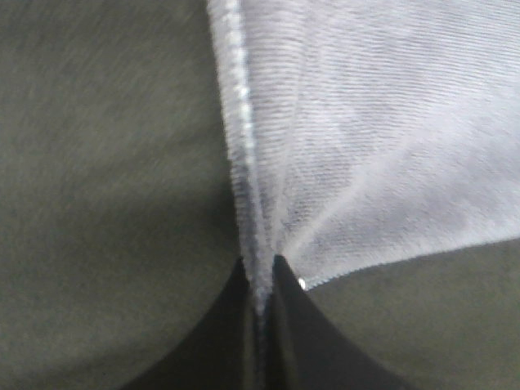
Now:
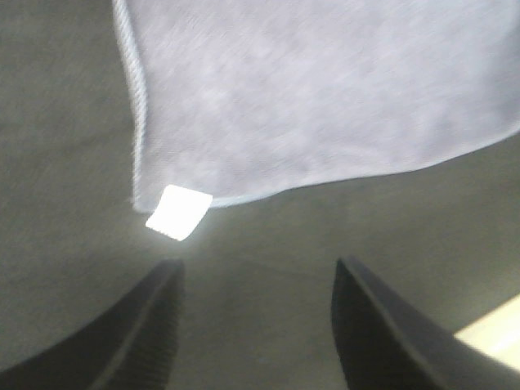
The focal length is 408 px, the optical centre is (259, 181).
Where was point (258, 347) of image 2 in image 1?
out of view
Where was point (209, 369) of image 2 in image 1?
out of view
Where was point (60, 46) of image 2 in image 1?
[63, 12]
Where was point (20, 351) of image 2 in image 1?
out of view
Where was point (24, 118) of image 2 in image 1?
out of view
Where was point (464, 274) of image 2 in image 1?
out of view
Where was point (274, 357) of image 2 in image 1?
out of view
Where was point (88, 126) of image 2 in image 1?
[110, 155]
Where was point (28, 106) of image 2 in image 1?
[5, 122]
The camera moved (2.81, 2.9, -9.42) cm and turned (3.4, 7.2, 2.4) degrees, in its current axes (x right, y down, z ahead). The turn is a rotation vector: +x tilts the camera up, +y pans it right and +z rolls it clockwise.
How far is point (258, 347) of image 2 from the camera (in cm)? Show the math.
In image 1: out of view, so can't triangulate
Estimated depth ≈ 24.9 cm
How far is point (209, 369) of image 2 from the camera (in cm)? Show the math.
In image 1: out of view, so can't triangulate
Estimated depth ≈ 23.7 cm
